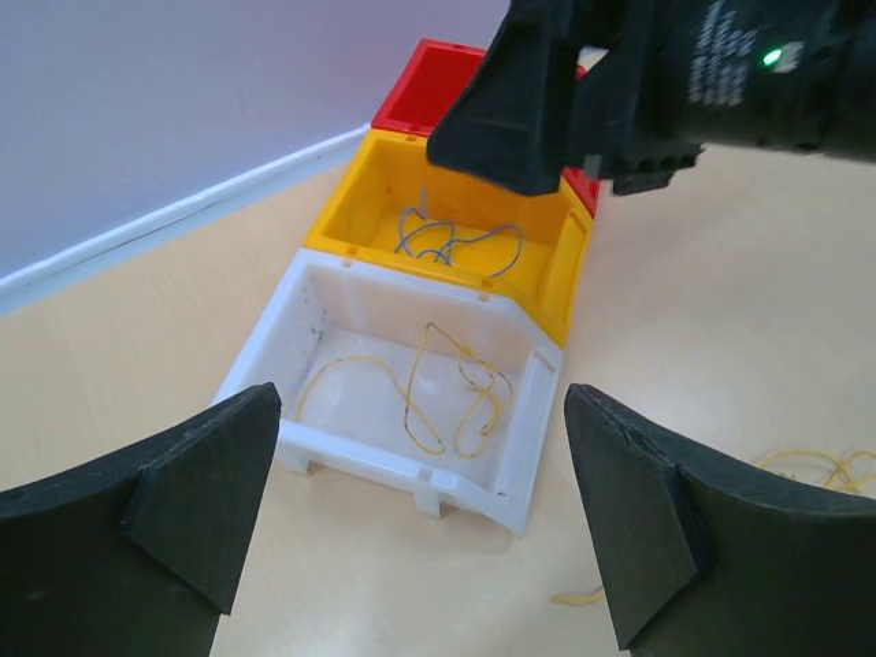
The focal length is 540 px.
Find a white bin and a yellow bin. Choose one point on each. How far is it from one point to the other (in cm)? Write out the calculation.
White bin: at (336, 307), depth ≈ 37.4 cm
Yellow bin: at (390, 174), depth ≈ 42.1 cm
Difference in the image plane ≈ 11.2 cm
Depth difference = 42.1 - 37.4 = 4.7 cm
Total distance = √(difference in the image plane² + depth difference²) = √(11.2² + 4.7²) = 12.1 cm
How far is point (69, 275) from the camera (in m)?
0.45
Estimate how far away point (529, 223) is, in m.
0.42
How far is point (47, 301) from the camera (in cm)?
42.0
